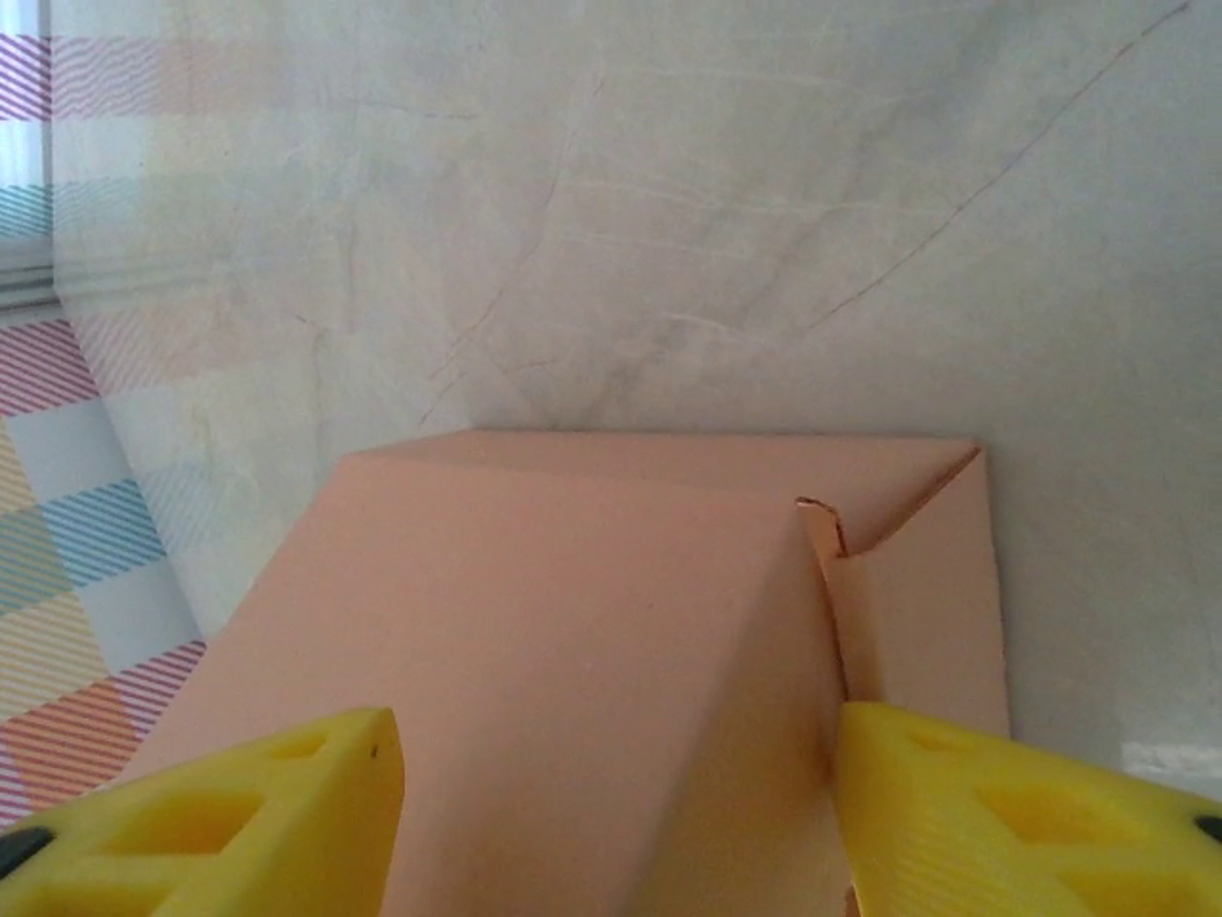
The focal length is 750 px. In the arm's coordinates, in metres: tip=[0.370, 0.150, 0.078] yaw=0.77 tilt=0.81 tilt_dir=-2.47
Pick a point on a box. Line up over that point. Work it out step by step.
Box: pixel (573, 631)
Going straight down, the gripper lands at: (614, 744)
Offset right in the picture ≈ -0.013 m
Offset up in the picture ≈ 0.008 m
Picture right, in the arm's axes = (cos(yaw), sin(yaw)) = (cos(0.77), sin(0.77)) = (0.718, 0.696)
Picture up, in the arm's axes = (-sin(yaw), cos(yaw)) = (-0.696, 0.718)
Move = offset right × picture right + offset up × picture up = -0.013 × (0.718, 0.696) + 0.008 × (-0.696, 0.718) = (-0.015, -0.003) m
Goal = tip + move = (0.370, 0.150) + (-0.015, -0.003) = (0.355, 0.147) m
Length of the move = √((-0.015)² + (-0.003)²) = 0.015 m
Lined up before the move (within 0.02 m)? 0.015 < 0.02, so yes
